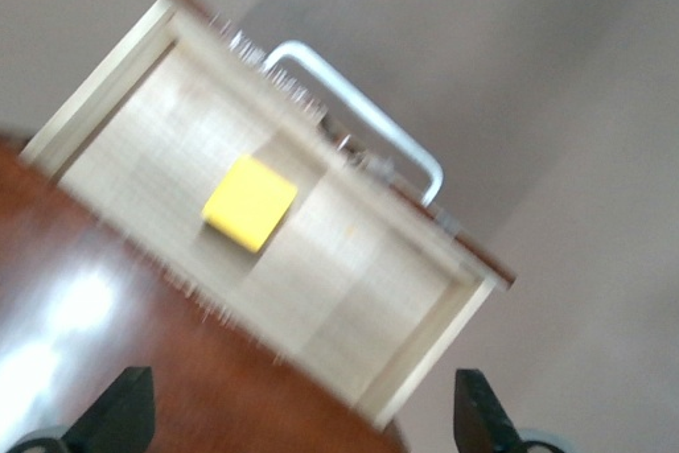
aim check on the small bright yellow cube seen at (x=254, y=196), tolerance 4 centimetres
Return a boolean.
False

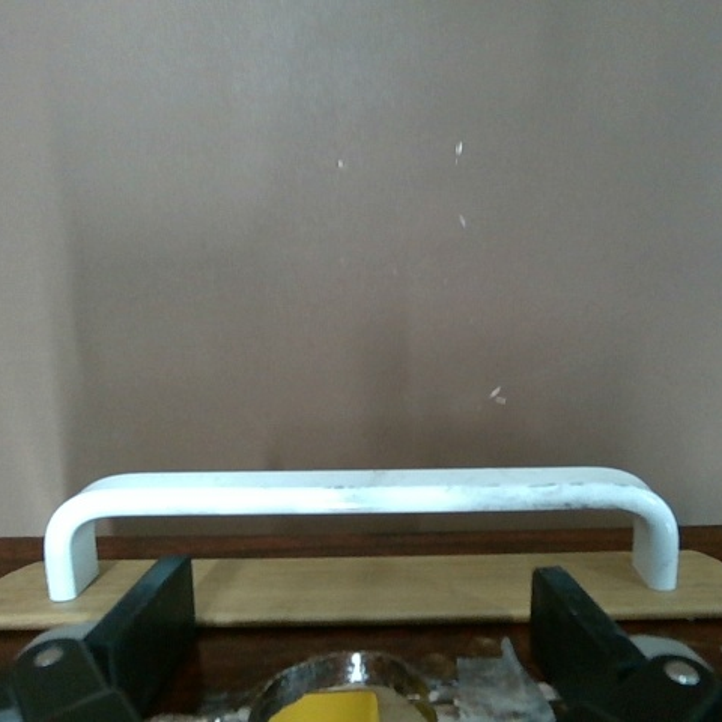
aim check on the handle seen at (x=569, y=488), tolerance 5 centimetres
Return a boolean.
False

